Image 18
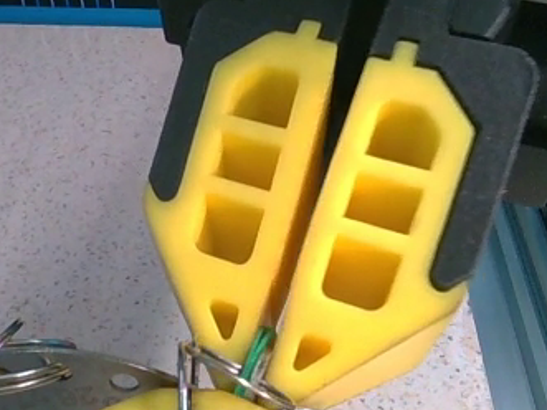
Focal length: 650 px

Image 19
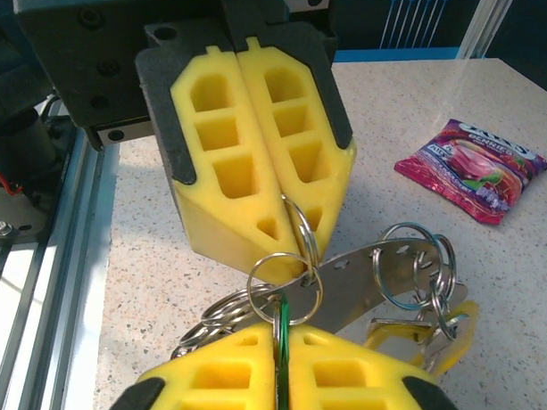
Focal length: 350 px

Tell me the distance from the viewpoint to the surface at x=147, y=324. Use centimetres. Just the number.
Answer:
27.1
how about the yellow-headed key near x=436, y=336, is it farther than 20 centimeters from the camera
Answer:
no
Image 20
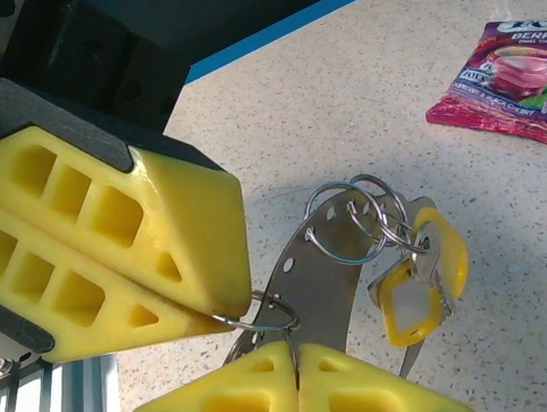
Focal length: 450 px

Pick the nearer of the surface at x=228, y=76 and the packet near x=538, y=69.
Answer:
packet near x=538, y=69
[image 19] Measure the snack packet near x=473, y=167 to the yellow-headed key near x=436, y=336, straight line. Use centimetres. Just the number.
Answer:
35.5
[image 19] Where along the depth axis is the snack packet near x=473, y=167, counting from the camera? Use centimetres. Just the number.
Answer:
39.8
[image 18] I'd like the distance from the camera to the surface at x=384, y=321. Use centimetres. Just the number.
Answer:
10.2
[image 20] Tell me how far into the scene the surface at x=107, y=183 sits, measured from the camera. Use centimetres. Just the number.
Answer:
9.3
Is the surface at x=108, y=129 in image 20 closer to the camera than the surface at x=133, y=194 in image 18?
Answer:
yes
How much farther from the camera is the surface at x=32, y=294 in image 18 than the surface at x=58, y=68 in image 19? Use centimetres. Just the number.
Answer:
25.8
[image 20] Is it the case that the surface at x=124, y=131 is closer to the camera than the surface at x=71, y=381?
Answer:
yes
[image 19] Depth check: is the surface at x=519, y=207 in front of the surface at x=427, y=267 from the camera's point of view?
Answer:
no
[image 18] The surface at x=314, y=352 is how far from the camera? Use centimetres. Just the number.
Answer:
10.4
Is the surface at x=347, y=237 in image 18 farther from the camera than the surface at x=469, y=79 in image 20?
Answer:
no
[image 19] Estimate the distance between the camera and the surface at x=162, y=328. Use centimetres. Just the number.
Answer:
27.0
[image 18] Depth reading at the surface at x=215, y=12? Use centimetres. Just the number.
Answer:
11.4
